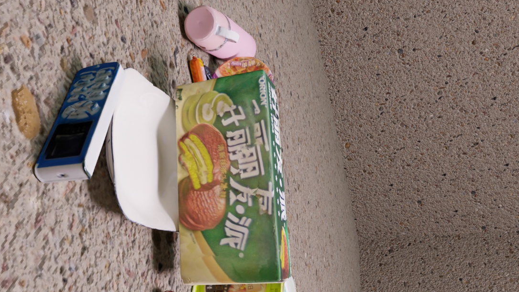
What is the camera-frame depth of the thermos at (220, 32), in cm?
73.5
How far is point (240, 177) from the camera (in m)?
0.482
